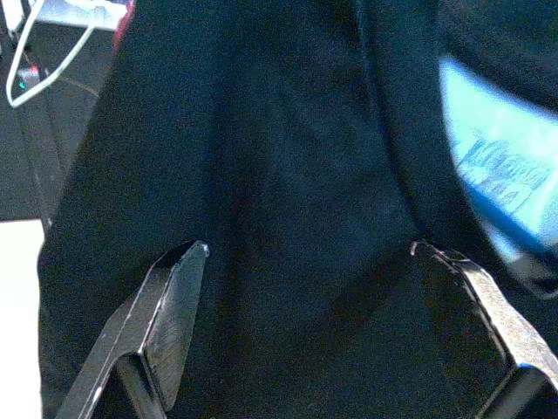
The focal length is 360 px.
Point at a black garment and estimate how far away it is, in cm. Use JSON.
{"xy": [268, 131], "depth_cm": 10.5}
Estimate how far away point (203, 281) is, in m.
0.107
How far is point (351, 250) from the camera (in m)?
0.108
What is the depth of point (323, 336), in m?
0.110
